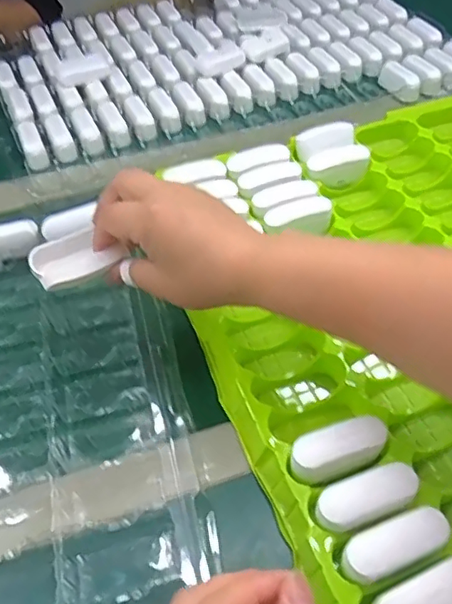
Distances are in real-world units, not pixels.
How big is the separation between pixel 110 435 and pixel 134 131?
0.36 meters

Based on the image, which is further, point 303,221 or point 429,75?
point 429,75

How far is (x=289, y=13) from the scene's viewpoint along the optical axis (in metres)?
0.76

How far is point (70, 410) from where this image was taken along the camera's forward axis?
1.450 ft

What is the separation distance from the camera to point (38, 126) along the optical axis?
2.099ft

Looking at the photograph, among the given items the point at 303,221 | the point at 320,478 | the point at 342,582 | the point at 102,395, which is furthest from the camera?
the point at 303,221

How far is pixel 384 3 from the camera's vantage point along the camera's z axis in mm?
766

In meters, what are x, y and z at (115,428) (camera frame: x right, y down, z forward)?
(-0.081, 0.092, 0.421)

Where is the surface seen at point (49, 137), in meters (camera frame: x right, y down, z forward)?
(-0.192, -0.179, 0.624)

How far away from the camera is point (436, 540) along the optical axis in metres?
0.33

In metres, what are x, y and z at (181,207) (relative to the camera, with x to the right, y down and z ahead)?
(-0.029, -0.061, 0.368)

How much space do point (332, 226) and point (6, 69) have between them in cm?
46.0

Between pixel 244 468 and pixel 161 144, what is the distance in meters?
0.38

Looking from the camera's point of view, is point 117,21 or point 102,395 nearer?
point 102,395

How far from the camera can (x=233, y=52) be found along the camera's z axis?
0.68 m

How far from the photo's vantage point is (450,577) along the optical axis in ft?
1.05

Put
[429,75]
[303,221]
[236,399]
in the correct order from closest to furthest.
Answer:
1. [236,399]
2. [303,221]
3. [429,75]

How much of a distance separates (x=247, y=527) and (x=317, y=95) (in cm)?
51.1

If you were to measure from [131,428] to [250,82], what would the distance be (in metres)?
0.44

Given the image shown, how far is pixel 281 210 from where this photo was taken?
0.52m

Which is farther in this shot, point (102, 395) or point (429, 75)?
point (429, 75)

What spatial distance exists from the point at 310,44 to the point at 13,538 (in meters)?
0.64

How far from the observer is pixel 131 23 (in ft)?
2.50
